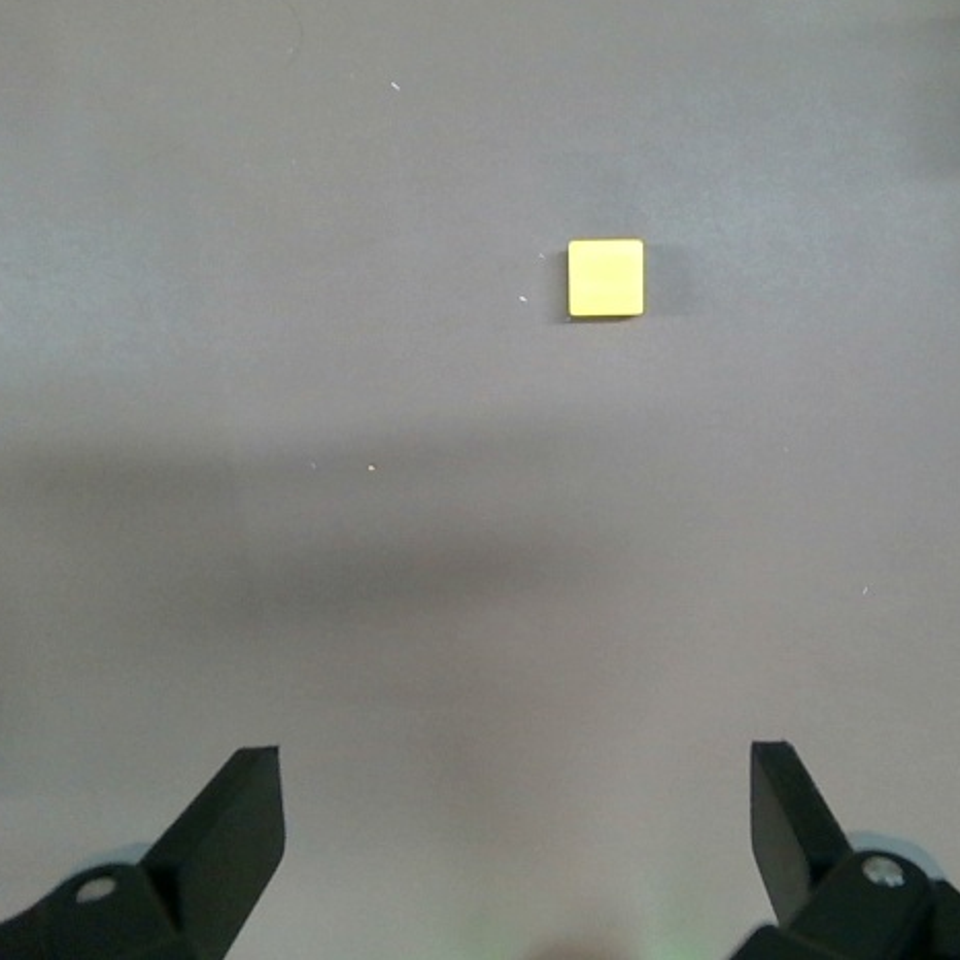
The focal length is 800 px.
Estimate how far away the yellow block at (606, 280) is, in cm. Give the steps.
True size ≈ 5.0 cm
Opposite edges: (606, 240), (606, 316)
Size in pixels = 316 − 240 = 76 px
Depth = focal length × true size ÷ size in pixels = 800 × 5.0 ÷ 76 = 52.6 cm
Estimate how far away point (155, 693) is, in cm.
66.0
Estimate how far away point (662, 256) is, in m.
0.575
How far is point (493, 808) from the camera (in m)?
0.666
